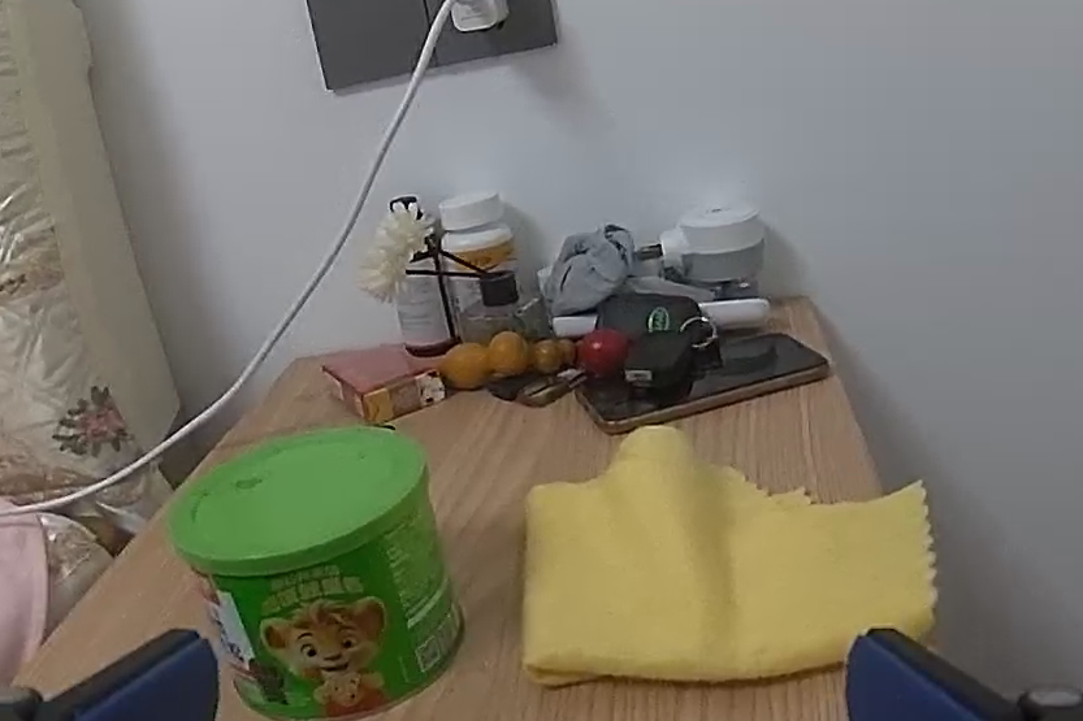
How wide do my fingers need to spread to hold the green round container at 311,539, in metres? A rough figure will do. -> 0.09
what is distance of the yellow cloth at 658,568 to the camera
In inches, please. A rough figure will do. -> 14
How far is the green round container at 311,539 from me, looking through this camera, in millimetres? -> 320
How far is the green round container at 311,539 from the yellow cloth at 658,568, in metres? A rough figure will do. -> 0.13
